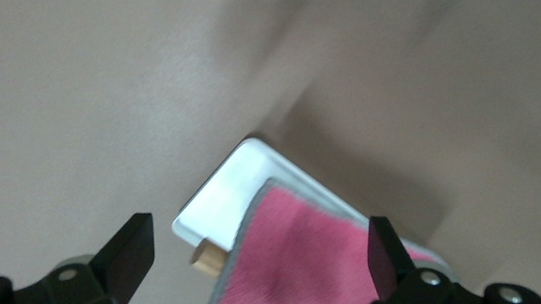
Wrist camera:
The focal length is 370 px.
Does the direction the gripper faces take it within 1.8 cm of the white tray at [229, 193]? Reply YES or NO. NO
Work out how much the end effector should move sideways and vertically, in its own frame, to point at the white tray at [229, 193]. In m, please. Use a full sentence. Aligning the claw with the white tray at [229, 193] in gripper coordinates takes 0.034 m to the left and 0.021 m down.
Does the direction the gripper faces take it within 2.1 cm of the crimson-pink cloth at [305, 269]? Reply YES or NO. NO
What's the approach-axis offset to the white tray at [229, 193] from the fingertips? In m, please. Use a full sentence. Along the gripper's pointing direction, the white tray at [229, 193] lies ahead of the fingertips by 0.118 m.
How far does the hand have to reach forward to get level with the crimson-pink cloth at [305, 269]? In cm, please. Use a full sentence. Along the tool axis, the crimson-pink cloth at [305, 269] sits beyond the tool tip by 3.4 cm.
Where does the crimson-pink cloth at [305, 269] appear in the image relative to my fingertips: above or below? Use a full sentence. The crimson-pink cloth at [305, 269] appears below the fingertips in the image.
